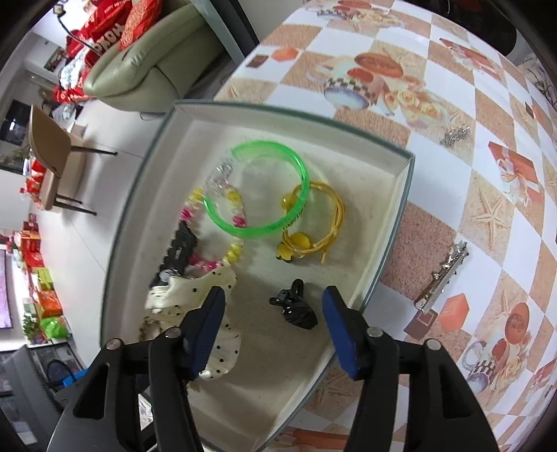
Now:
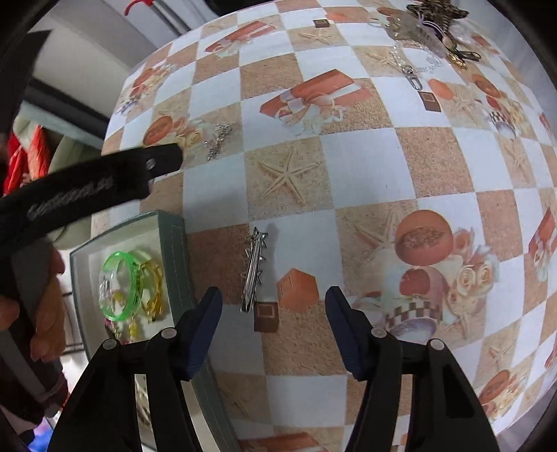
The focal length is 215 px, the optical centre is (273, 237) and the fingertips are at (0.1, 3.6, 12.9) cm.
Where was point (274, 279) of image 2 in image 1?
[449, 294]
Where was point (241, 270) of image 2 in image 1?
[432, 269]
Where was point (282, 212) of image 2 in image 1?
[479, 244]
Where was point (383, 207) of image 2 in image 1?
[517, 288]
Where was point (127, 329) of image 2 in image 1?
[223, 246]
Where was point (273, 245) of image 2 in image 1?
[464, 265]
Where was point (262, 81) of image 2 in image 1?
[492, 120]
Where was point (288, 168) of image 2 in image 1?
[494, 213]
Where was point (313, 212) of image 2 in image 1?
[493, 260]
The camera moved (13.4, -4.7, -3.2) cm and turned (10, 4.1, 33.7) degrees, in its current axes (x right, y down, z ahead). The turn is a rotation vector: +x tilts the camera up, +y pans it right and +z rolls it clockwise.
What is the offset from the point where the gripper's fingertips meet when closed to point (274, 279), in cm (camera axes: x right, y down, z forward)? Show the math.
Same point in image 1: (449, 294)
Lens distortion: too large to triangulate
Depth ~ 15.9 cm
Right of the camera = (x - centre x) * depth / focal length = (274 - 273) * 15.9 / 215 = 0.1 cm
Down from the camera = (y - centre y) * depth / focal length = (279 - 237) * 15.9 / 215 = 3.1 cm
Offset = (right, down, depth) - fingertips = (0.1, 3.1, 15.9) - (0.1, 3.6, 12.9) = (0.0, -0.5, 3.0) cm
Would closing now pinch that exact spot? no
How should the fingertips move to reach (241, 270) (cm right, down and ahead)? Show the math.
Same point in image 1: (432, 269)
Lens distortion: too large to triangulate
Depth ~ 16.7 cm
Right of the camera = (x - centre x) * depth / focal length = (241 - 273) * 16.7 / 215 = -2.5 cm
Down from the camera = (y - centre y) * depth / focal length = (270 - 237) * 16.7 / 215 = 2.6 cm
Offset = (right, down, depth) - fingertips = (-2.5, 2.6, 16.7) - (0.1, 3.6, 12.9) = (-2.6, -1.0, 3.8) cm
Would closing now pinch that exact spot? no
